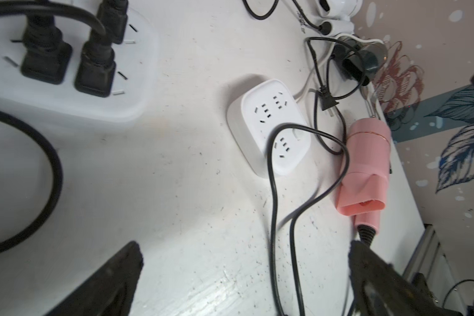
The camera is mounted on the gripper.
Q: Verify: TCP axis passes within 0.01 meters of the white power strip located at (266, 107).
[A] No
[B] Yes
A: [A] No
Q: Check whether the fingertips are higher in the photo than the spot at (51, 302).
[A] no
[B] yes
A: [B] yes
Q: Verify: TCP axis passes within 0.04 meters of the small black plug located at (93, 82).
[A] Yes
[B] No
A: [B] No
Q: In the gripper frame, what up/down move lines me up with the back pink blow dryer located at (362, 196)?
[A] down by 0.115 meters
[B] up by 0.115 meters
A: [A] down by 0.115 meters
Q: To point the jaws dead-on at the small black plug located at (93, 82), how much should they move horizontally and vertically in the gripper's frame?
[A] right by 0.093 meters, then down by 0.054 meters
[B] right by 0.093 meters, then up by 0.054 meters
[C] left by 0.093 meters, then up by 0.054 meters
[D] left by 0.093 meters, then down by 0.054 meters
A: [C] left by 0.093 meters, then up by 0.054 meters
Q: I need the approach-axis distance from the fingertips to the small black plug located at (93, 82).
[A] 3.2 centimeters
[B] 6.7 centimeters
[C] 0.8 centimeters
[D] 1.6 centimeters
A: [B] 6.7 centimeters
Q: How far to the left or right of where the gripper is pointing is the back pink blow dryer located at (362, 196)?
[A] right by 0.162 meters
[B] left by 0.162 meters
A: [A] right by 0.162 meters
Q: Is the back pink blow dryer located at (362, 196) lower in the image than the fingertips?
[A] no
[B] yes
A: [A] no
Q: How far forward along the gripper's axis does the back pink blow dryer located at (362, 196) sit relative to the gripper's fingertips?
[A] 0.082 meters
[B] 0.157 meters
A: [B] 0.157 meters
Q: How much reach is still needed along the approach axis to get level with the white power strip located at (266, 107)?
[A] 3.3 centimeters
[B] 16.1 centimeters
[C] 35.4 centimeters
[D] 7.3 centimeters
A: [B] 16.1 centimeters
